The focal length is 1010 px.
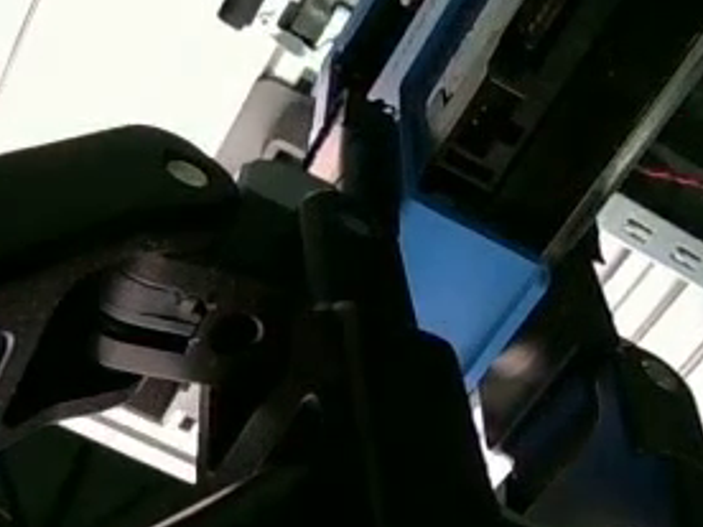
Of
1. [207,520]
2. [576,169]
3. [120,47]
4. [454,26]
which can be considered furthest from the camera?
[120,47]

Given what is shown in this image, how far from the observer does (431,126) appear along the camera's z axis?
14.2 centimetres

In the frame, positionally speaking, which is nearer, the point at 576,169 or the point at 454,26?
the point at 576,169

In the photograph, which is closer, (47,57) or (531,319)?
(531,319)

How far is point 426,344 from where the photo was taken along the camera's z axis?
3.81 inches

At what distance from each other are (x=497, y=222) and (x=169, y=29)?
0.411 metres

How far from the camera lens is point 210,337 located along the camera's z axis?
4.32 inches

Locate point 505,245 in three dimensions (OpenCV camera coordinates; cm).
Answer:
(2.0, -0.2, 12.9)

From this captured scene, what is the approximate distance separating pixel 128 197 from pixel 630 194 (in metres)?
0.288

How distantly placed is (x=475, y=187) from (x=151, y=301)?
50mm

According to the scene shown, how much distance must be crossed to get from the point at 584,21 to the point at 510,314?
4.0 cm

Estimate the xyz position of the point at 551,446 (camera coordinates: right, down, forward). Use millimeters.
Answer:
(24, 22, 122)

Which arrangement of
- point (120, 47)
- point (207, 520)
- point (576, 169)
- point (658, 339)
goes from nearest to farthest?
point (207, 520) → point (576, 169) → point (120, 47) → point (658, 339)

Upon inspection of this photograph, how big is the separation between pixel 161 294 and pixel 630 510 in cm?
5.3

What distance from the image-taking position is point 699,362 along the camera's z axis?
1.940ft

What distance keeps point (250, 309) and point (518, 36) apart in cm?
5.4

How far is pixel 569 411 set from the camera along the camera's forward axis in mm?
123

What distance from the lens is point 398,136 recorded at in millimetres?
146

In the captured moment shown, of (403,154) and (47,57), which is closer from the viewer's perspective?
(403,154)

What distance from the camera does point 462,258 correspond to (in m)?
0.127

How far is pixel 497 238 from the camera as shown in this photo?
13.0cm

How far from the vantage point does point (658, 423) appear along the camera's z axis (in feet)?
0.365

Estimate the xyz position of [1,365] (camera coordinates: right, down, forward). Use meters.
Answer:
(-0.031, 0.009, 0.091)
